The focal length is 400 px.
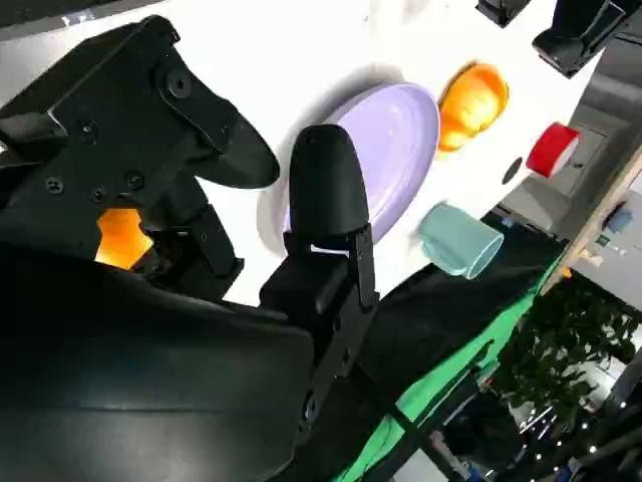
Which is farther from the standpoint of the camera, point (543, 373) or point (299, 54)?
point (543, 373)

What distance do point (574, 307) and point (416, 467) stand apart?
3127 millimetres

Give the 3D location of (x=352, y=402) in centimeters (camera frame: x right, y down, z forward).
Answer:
(6.7, 33.8, 84.3)

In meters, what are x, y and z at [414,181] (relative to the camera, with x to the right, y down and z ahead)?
(0.101, -0.069, 0.425)

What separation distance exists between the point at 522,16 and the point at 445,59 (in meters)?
0.127

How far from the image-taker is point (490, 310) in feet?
3.293

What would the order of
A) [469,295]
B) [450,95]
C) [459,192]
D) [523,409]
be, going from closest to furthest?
[450,95] → [459,192] → [469,295] → [523,409]

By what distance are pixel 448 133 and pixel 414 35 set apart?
0.387 feet

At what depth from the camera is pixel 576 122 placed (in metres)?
1.969

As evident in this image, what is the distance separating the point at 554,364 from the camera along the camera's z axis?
12.780 ft

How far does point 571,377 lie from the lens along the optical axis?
3.953m

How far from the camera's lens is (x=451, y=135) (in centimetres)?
40.5

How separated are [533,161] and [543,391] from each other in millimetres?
3964

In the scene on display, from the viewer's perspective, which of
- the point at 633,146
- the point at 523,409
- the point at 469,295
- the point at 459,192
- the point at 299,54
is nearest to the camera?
the point at 299,54

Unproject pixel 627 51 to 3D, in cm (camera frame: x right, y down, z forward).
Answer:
(143.9, -91.0, 183.2)

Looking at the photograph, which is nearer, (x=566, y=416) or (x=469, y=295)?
(x=469, y=295)

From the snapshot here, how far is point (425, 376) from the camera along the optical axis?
0.894 m

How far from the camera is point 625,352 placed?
12.877 feet

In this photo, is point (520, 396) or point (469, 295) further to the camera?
point (520, 396)

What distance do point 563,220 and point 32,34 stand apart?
2.368m

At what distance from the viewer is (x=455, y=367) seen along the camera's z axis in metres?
0.995

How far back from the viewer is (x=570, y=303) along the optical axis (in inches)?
147.48

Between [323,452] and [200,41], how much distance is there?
79.1cm
